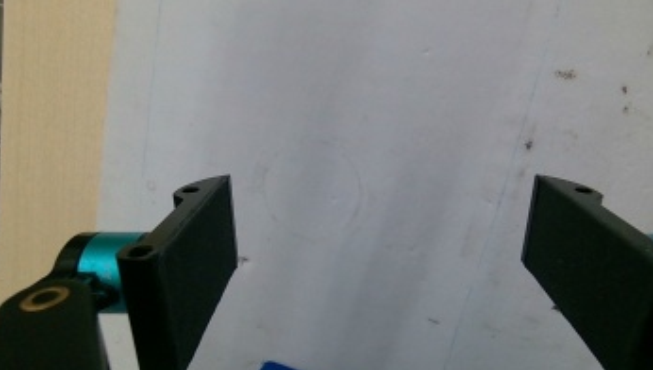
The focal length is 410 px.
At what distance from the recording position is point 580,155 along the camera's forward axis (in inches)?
6.56

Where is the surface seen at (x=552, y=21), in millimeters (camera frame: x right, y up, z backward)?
(91, 66, -162)

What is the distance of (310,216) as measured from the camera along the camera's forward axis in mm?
202

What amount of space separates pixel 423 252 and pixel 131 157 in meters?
0.16

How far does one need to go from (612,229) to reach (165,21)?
20.7 centimetres

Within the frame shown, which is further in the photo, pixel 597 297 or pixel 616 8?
pixel 616 8

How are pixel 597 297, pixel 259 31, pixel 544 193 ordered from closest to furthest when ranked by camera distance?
pixel 597 297 → pixel 544 193 → pixel 259 31

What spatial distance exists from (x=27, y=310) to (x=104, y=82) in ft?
0.61

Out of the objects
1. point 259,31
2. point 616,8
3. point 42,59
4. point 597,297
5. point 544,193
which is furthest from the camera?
point 42,59

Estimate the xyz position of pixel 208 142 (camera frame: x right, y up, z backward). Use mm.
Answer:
(-59, 21, -210)

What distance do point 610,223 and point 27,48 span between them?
0.28m

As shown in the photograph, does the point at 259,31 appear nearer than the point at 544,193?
No

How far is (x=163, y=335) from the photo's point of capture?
0.07m

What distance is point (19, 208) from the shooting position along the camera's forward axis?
0.824 feet

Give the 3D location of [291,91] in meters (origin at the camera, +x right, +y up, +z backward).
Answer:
(-0.016, 0.044, -0.194)

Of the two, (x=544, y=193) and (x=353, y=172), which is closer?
(x=544, y=193)

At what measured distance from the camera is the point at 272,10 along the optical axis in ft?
0.62

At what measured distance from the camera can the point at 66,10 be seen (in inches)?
8.60

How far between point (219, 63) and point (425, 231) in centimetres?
12.7

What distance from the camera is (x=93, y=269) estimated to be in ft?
0.25

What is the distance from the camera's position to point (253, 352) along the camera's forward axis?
0.735ft

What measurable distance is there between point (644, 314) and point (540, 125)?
0.12 metres

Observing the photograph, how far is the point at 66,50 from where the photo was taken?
0.22 metres
